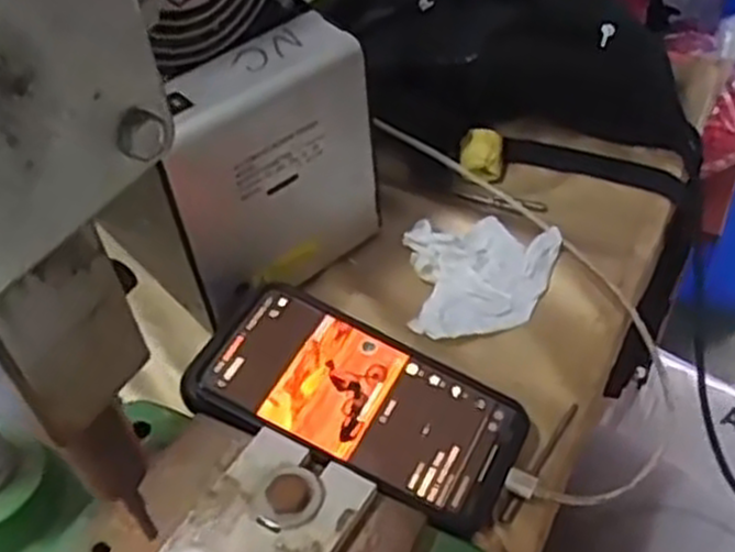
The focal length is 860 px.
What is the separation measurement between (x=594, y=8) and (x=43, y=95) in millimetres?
477

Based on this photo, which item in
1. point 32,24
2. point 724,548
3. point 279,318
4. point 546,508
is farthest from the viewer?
point 724,548

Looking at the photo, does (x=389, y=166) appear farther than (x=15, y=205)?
Yes

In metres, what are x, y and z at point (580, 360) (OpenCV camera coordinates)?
(0.121, 0.048, 0.478)

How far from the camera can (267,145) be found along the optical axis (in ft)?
1.46

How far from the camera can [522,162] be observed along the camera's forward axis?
587mm

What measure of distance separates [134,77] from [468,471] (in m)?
0.30

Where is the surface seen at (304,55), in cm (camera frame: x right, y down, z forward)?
(-3.1, -11.1, 43.8)

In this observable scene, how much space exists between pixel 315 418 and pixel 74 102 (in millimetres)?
287

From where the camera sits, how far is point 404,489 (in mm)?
418

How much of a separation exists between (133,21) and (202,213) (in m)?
0.27

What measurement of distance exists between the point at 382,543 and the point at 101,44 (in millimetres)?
271

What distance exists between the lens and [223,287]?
0.48m

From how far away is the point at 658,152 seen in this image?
0.59 m

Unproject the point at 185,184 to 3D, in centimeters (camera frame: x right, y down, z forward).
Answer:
(-8.5, -4.4, 42.1)

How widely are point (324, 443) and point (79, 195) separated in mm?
272

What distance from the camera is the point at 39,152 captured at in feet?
0.55

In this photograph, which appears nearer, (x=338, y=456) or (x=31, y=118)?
(x=31, y=118)

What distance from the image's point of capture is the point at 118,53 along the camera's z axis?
174 mm

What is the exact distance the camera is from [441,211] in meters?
0.56

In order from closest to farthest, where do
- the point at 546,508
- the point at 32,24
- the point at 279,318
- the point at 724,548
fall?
the point at 32,24 < the point at 546,508 < the point at 279,318 < the point at 724,548

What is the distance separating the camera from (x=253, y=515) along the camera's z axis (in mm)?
384

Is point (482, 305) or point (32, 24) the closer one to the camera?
point (32, 24)
